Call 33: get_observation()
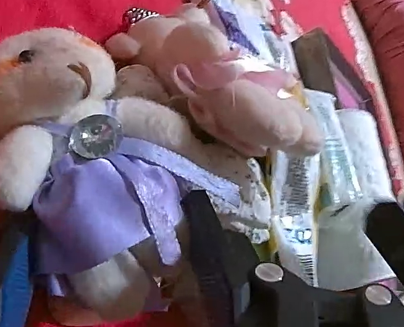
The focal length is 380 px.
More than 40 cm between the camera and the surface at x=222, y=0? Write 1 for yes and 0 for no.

0

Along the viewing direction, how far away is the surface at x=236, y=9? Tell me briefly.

I'd estimate 24.0 cm.

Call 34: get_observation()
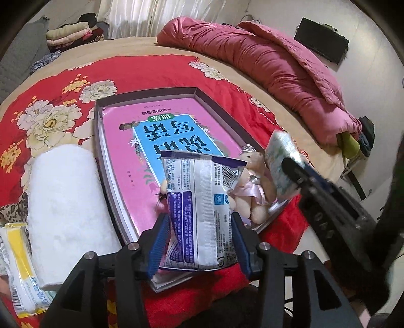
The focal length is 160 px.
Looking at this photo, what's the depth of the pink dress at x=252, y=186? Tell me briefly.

Estimated at 17.9 cm.

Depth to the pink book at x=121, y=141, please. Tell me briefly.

Estimated at 20.7 cm.

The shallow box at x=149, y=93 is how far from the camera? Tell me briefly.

Roughly 26.9 cm.

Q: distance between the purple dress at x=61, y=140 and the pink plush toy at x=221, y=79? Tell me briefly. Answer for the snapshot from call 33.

I get 5.6 cm.

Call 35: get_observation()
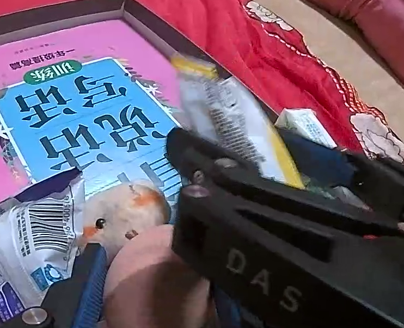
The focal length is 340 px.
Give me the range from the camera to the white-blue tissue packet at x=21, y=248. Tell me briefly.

That's 10.8 cm.

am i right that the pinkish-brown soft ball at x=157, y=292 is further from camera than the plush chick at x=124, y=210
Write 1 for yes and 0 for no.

0

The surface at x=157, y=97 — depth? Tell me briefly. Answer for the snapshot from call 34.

Approximately 28.2 cm.

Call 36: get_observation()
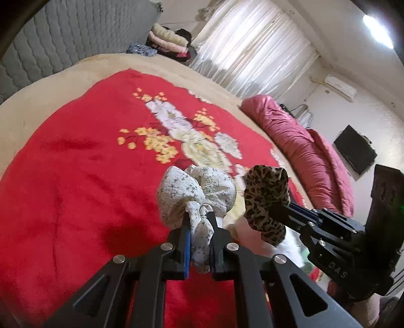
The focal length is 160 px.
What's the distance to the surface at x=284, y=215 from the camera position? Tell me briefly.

The depth is 13.4 cm.

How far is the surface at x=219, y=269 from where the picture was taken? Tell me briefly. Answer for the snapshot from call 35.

It's 7.7 cm away.

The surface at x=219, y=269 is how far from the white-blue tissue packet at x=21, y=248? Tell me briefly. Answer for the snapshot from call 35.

Just about 7.8 cm.

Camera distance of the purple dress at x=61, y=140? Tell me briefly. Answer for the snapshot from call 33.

The depth is 10.0 cm.

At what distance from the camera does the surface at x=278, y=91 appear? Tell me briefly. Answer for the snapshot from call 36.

265.5 cm, roughly.

